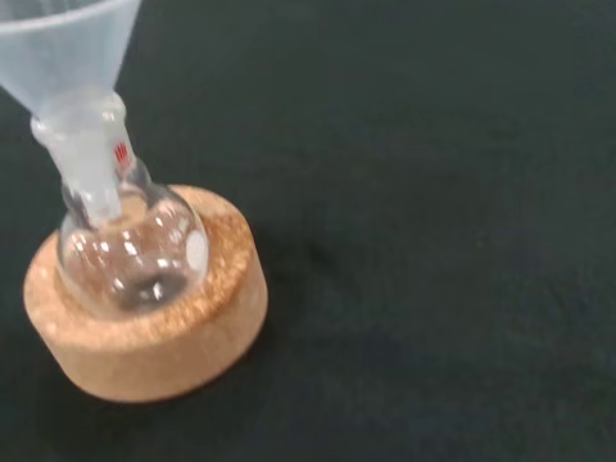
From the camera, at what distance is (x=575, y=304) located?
26.6 centimetres

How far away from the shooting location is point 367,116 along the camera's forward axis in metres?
0.363

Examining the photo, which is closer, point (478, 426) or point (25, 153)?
point (478, 426)

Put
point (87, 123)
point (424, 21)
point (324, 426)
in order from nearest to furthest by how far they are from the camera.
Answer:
1. point (87, 123)
2. point (324, 426)
3. point (424, 21)

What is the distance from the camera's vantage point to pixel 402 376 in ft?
0.837

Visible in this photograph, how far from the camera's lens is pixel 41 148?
15.09 inches

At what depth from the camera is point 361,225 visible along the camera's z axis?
0.311 metres

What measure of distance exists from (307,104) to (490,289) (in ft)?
0.477

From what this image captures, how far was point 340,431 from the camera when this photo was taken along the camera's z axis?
0.243 meters

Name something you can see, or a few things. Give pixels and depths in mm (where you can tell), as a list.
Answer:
- clear plastic funnel (42, 21)
- round-bottom flask (128, 249): 252 mm

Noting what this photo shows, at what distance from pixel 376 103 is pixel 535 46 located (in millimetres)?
86

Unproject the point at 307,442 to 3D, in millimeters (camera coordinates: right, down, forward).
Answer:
(0, 66, 242)

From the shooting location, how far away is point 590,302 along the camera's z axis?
0.266 meters

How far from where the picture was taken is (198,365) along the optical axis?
0.851 feet

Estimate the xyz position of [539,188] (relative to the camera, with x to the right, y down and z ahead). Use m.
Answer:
(0.092, -0.017, 0.311)

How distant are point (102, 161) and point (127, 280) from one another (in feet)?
0.134

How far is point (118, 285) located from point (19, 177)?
14.3 cm

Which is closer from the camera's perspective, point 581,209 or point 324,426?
point 324,426
